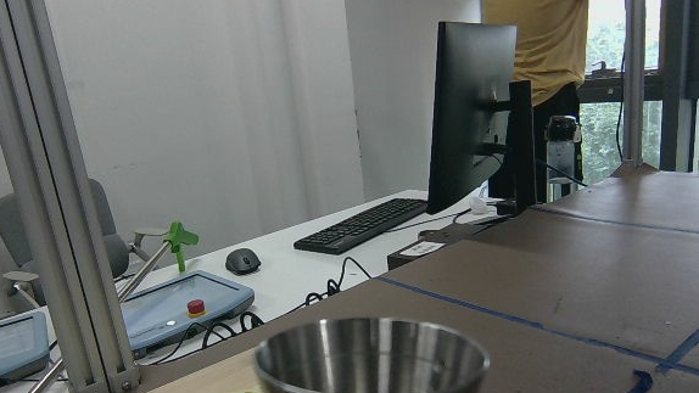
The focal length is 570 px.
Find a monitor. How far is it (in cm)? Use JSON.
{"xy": [475, 96], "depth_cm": 104.9}
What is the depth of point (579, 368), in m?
0.540
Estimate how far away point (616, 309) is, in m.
0.645
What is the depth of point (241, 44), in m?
2.746
